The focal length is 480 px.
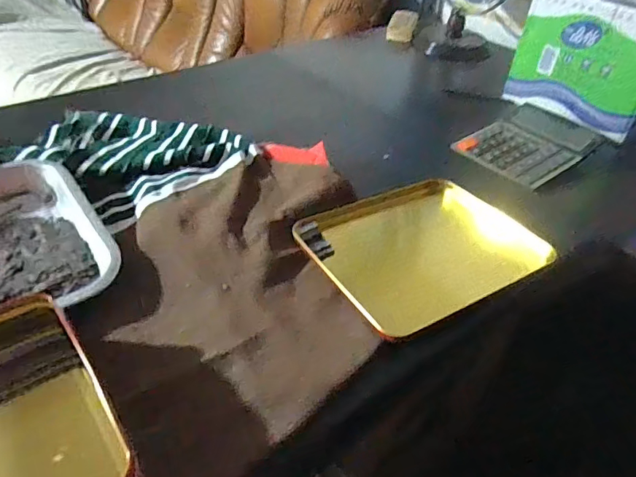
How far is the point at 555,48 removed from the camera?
0.84 metres

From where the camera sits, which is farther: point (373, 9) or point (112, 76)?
point (112, 76)

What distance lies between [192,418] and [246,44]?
1.59 m

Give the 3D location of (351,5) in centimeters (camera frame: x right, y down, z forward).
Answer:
(8.7, -61.1, 125.6)

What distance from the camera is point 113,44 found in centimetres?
220.8

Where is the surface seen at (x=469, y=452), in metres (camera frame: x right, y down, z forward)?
(0.247, 0.350, 0.783)

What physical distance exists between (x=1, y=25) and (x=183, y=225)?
2.13 m

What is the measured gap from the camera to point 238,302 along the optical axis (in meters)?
0.47

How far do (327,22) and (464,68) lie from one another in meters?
0.39

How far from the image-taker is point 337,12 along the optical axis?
1.26m

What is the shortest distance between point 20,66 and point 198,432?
227.0cm

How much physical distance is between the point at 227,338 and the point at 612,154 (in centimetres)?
69.2

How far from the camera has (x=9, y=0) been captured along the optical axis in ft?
6.60

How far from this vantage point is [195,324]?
1.464 feet

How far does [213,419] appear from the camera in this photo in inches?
14.78

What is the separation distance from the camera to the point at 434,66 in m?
1.16

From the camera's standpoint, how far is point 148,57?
2.02 metres

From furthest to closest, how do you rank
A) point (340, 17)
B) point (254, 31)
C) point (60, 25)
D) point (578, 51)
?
point (60, 25) > point (254, 31) > point (340, 17) > point (578, 51)

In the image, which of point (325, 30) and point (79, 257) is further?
point (325, 30)

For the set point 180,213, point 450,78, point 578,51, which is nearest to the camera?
point 180,213

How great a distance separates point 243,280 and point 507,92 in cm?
71.5

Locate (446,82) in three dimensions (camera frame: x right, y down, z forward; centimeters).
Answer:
(30.9, -37.4, 115.1)

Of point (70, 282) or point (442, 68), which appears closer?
point (70, 282)
